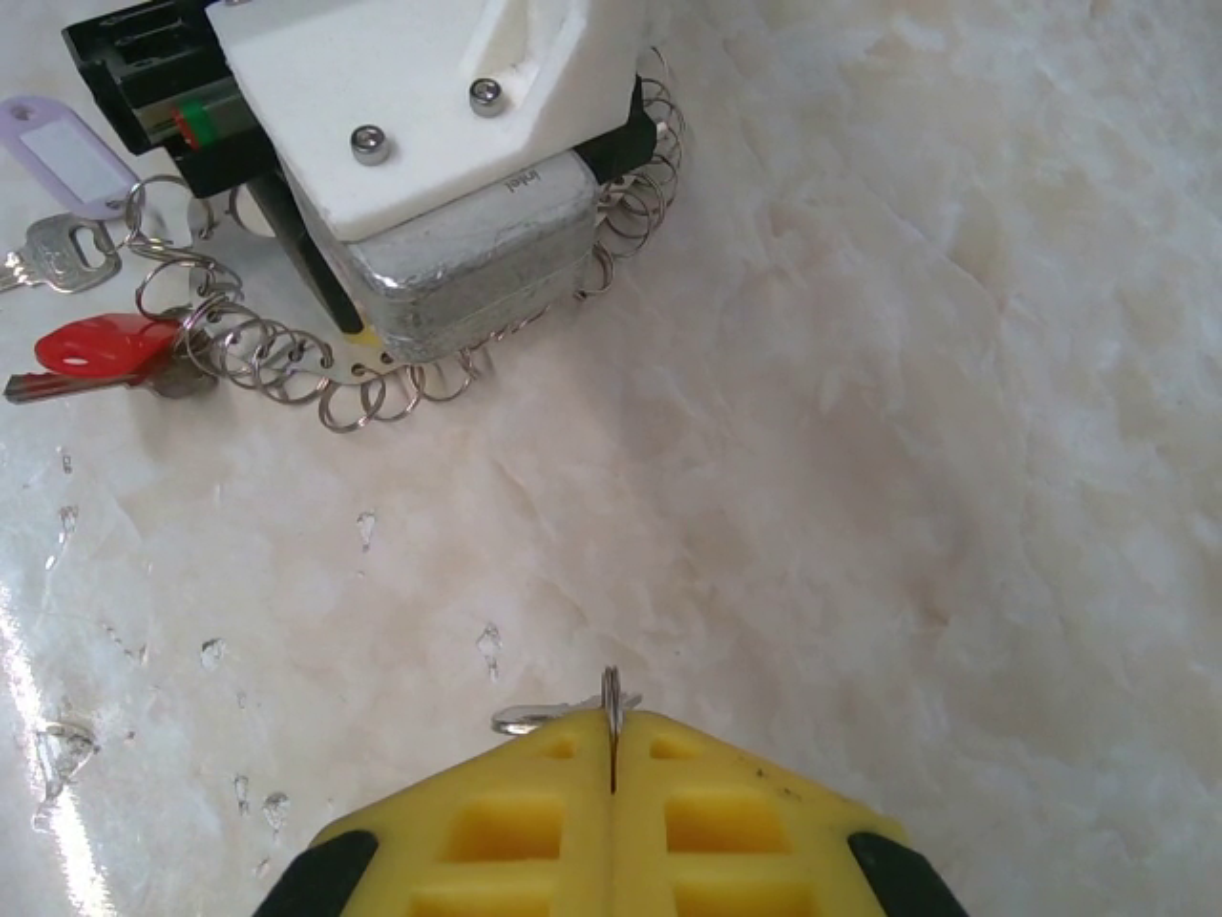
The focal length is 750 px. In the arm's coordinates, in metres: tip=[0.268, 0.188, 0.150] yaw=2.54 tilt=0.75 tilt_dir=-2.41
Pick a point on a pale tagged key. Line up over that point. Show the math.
Pale tagged key: at (48, 138)
Where the gripper would land: (511, 705)
Gap right in the picture ≈ -0.150 m
Gap up in the picture ≈ 0.170 m
Picture right, in the arm's axes = (cos(yaw), sin(yaw)) = (cos(2.54), sin(2.54)) = (-0.824, 0.566)
Picture up, in the arm's axes = (-sin(yaw), cos(yaw)) = (-0.566, -0.824)
Move = gap right × picture right + gap up × picture up = -0.150 × (-0.824, 0.566) + 0.170 × (-0.566, -0.824) = (0.027, -0.225) m
New position = tip + move = (0.268, 0.188) + (0.027, -0.225) = (0.295, -0.037) m
Distance to move = √(0.027² + (-0.225)²) = 0.227 m
Already lined up (within 0.02 m)? 0.227 ≥ 0.02, so no
